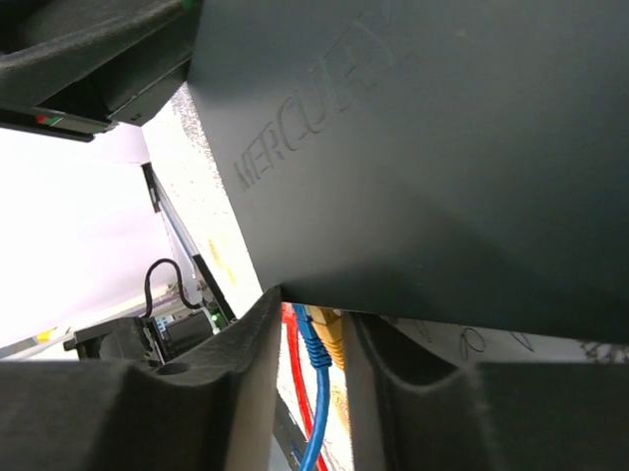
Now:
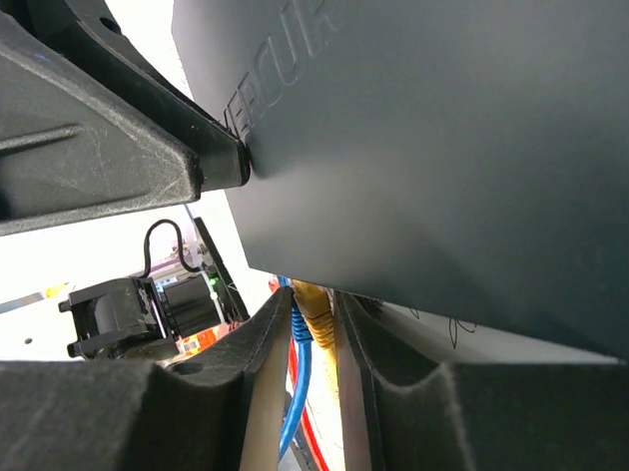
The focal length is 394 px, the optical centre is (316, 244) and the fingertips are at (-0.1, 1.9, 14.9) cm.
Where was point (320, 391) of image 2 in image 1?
[336, 429]
